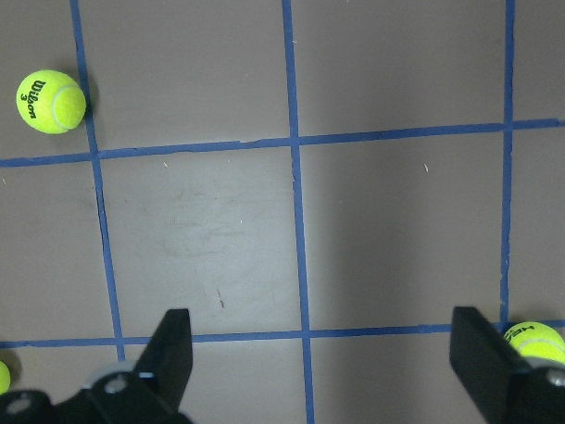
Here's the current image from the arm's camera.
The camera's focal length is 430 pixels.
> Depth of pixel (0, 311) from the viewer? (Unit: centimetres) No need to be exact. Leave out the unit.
55
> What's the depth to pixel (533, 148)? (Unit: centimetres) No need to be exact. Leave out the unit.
49
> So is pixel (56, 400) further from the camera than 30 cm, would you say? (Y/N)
Y
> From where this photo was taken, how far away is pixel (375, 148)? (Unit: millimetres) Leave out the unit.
497
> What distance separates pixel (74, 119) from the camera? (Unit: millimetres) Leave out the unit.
482
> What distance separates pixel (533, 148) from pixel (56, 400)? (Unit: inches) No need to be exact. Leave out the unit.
26
